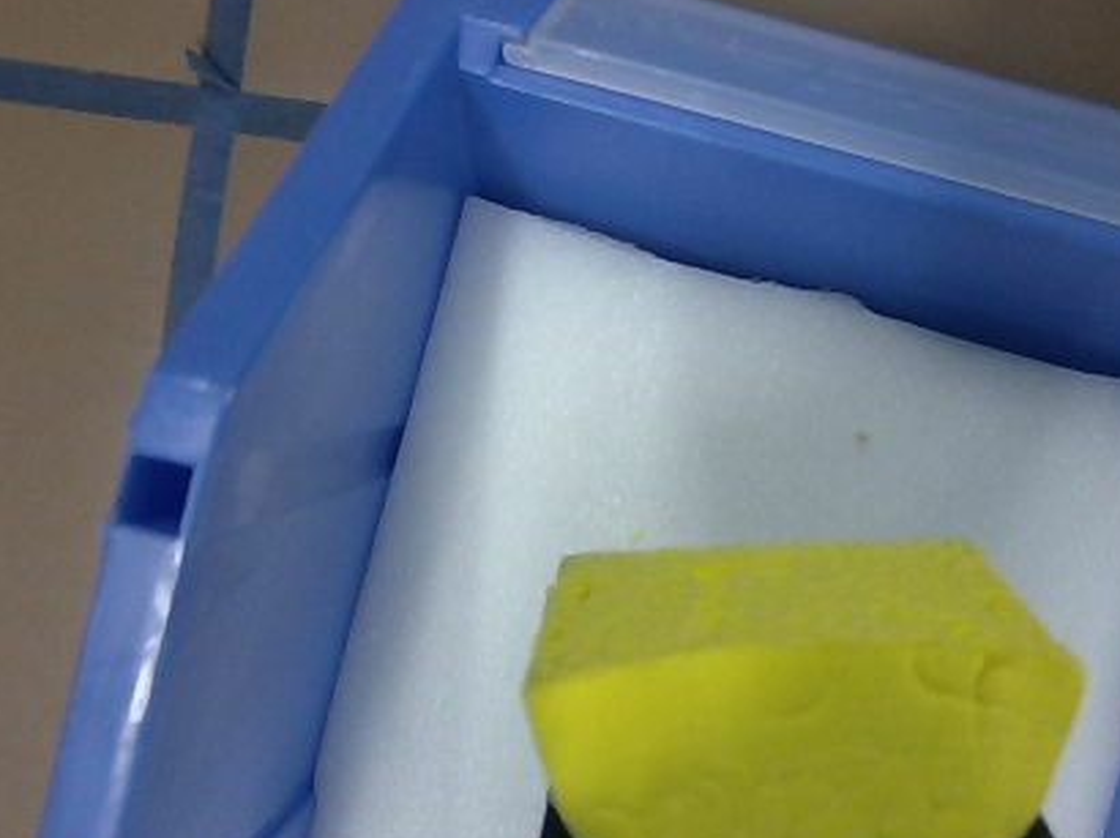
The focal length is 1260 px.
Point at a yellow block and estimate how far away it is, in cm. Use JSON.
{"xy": [801, 741], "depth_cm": 13.3}
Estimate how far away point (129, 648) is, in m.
0.171
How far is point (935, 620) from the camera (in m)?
0.138
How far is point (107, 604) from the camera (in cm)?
17.0
